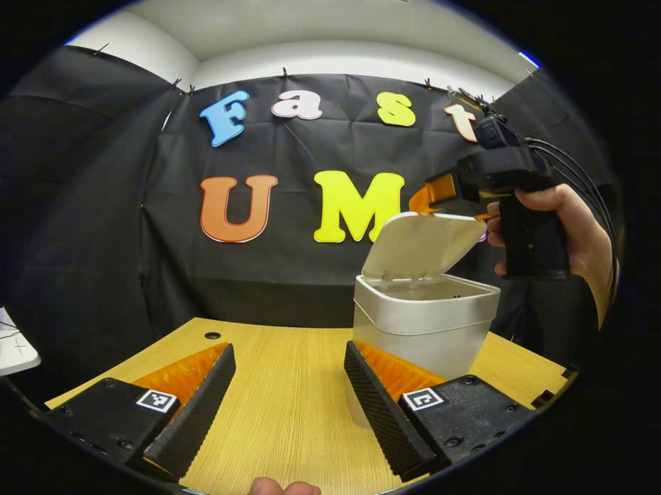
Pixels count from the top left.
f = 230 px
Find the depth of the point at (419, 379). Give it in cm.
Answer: 9.1 centimetres from the camera.
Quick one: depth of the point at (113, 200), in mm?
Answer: Roughly 513 millimetres.
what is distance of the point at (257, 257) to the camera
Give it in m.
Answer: About 0.753 metres from the camera.
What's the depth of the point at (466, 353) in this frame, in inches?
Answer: Depth: 9.7 inches.
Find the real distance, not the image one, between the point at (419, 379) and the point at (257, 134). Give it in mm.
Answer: My estimate is 996 millimetres.
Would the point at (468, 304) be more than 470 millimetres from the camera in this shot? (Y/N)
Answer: N
